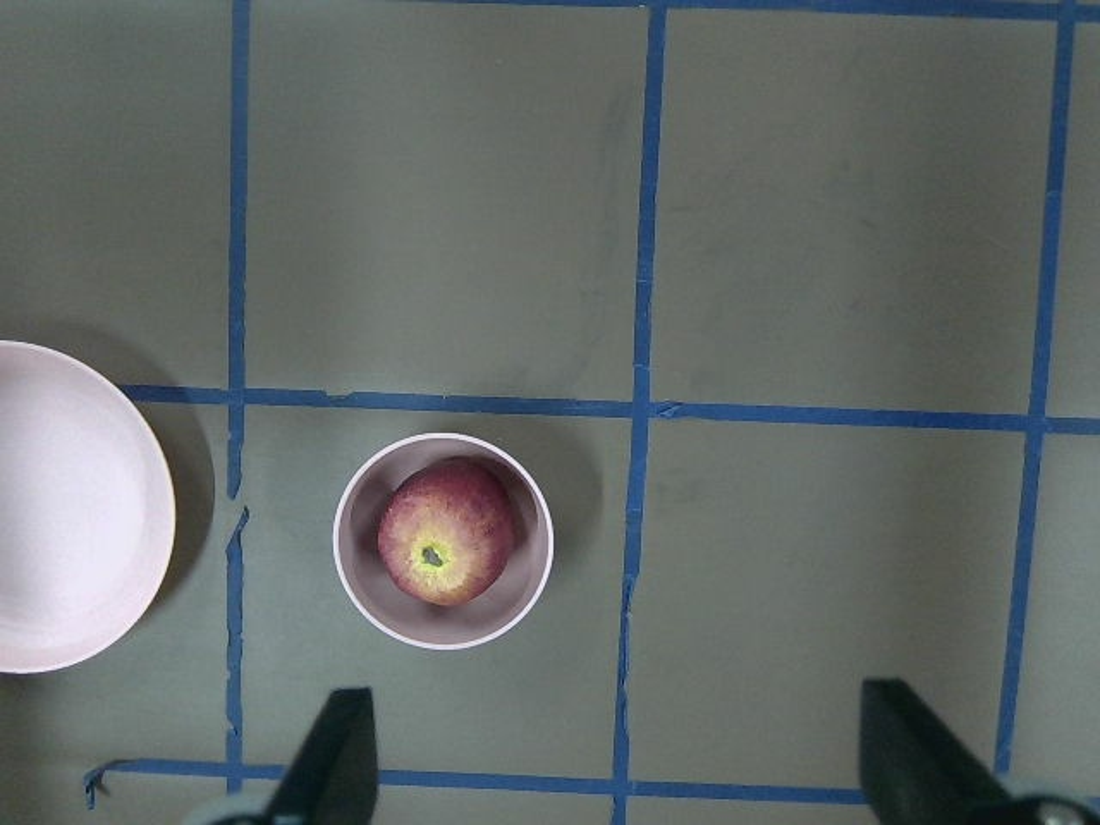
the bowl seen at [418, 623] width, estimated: 4.7 inches.
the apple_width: 2.9 inches.
